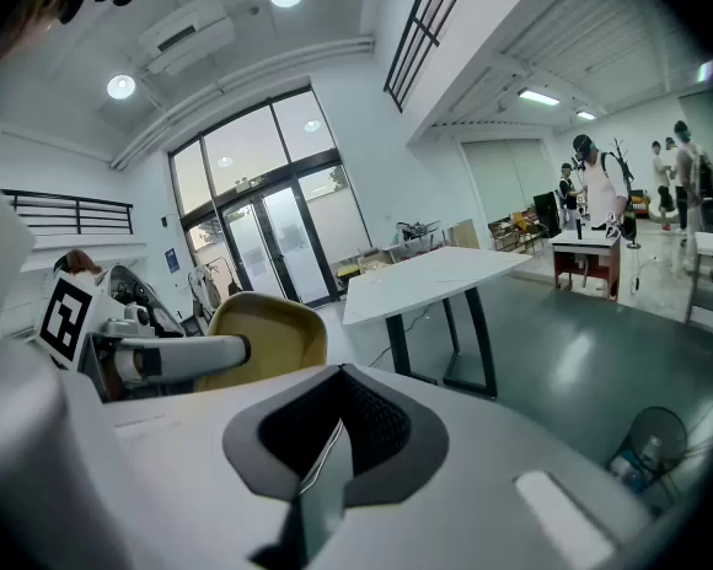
nearer item, the spot at pixel (x=262, y=189) vs the spot at pixel (x=234, y=360)	the spot at pixel (x=234, y=360)
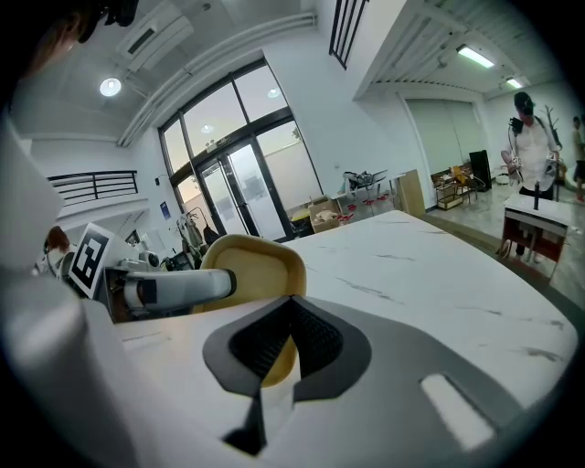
nearer item, the spot at pixel (x=243, y=153) vs the spot at pixel (x=343, y=110)	the spot at pixel (x=343, y=110)
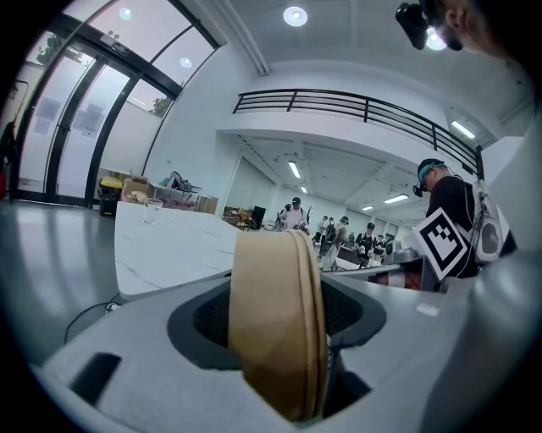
nearer item, the spot at pixel (x=311, y=170) vs the spot at pixel (x=269, y=190)	the spot at pixel (x=311, y=170)
